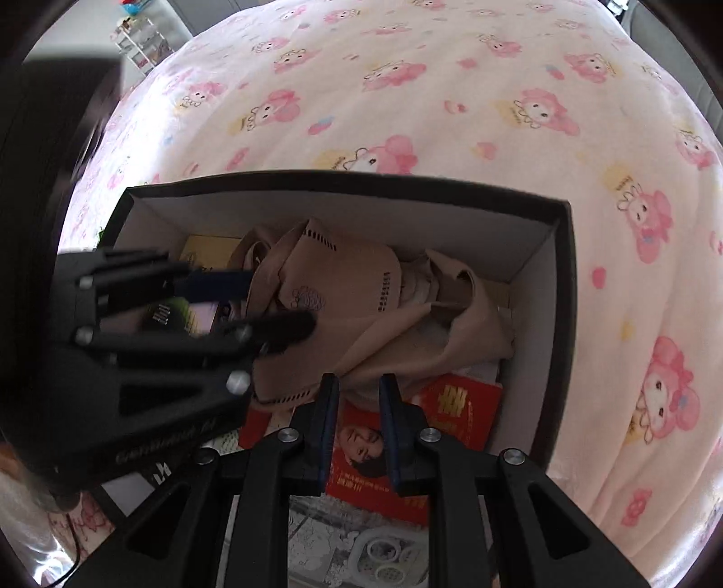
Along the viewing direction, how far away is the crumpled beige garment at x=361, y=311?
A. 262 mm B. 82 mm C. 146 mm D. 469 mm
C
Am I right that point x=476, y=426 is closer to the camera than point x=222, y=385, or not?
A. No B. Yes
A
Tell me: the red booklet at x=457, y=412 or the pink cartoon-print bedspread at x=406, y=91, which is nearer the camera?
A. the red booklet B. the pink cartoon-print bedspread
A
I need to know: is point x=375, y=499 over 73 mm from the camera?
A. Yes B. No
A
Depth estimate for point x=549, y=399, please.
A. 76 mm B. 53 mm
A
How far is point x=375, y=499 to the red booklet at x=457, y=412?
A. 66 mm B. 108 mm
A
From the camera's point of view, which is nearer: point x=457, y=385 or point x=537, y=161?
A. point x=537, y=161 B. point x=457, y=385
B
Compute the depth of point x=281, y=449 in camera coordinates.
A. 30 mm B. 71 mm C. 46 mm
B
